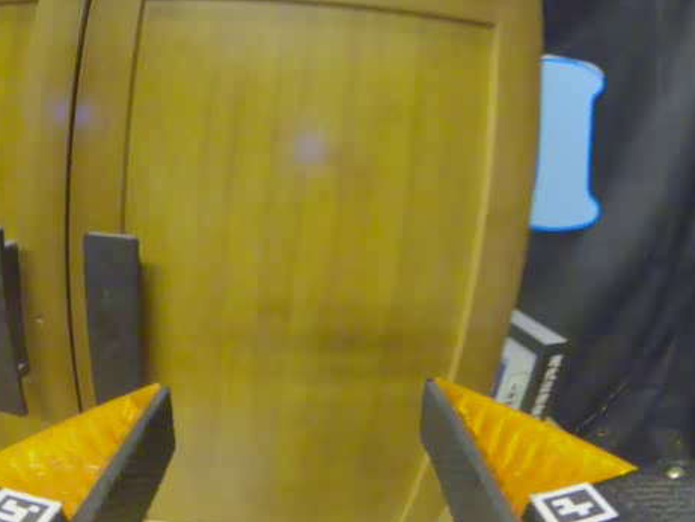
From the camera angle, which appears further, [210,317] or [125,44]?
[210,317]

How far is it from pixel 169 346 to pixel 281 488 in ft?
0.547

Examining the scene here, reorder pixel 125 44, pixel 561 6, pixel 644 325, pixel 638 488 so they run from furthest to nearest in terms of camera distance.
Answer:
pixel 644 325 → pixel 561 6 → pixel 125 44 → pixel 638 488

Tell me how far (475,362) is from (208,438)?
199mm

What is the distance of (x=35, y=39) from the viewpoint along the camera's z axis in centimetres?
22.8

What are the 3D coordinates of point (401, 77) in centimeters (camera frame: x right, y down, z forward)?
(3.5, -12.3, 26.8)

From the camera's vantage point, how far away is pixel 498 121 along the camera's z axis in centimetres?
28.1

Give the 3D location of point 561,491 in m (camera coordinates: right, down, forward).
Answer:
(0.048, 0.059, 0.088)

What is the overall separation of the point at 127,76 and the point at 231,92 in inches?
2.60

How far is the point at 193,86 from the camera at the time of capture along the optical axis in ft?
0.833

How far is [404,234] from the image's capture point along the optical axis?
29.6 cm

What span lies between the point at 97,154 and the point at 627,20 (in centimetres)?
105.0

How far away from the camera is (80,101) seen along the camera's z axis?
0.804ft

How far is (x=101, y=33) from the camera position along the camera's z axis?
23.4 cm

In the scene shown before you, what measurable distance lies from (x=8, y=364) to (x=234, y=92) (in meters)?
0.255

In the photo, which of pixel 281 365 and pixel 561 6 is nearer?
pixel 281 365

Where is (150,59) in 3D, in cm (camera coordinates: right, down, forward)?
(-11.6, -13.3, 24.5)

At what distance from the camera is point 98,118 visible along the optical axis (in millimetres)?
250

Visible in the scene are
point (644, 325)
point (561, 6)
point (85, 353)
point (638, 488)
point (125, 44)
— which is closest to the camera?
point (638, 488)

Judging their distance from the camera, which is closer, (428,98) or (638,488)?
(638,488)

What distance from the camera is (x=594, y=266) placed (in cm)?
92.1

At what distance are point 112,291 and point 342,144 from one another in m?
0.172

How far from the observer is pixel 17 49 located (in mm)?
228
